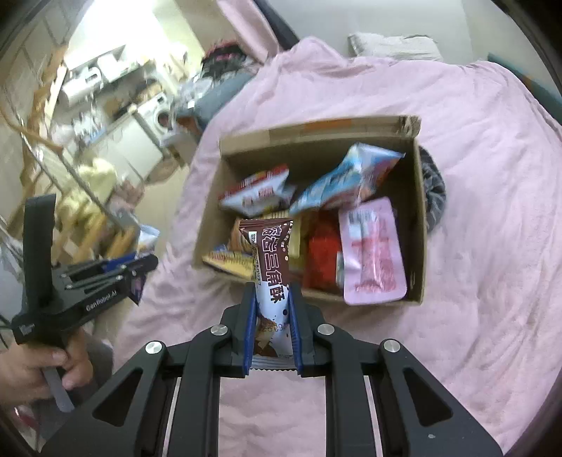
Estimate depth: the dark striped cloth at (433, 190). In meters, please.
About 0.260 m.
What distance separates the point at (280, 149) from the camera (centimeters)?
About 28.5 cm.
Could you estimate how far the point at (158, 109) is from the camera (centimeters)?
About 222.8 cm.
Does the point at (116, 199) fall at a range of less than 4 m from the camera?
Yes.
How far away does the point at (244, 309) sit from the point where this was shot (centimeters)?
About 9.0 cm.
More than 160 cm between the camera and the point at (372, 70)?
No.
